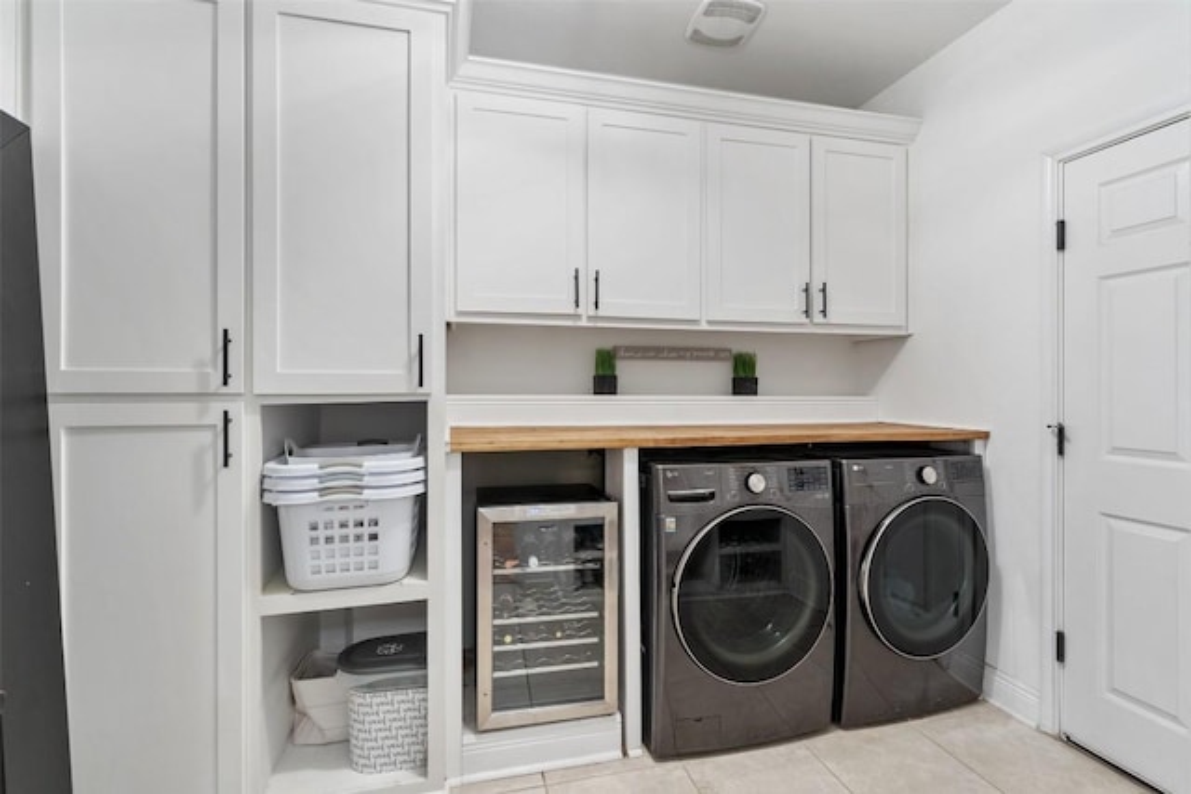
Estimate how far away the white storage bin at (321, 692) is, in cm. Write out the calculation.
Opposite edges: (316, 650), (320, 744)
True span: about 30.3 cm
Span in pixels = sqrt((320 - 316)^2 + (744 - 650)^2) = 94 px
Focal length: about 590 px
Distance = focal length * true span / span in pixels = 590 * 30.3 / 94 = 190.2 cm
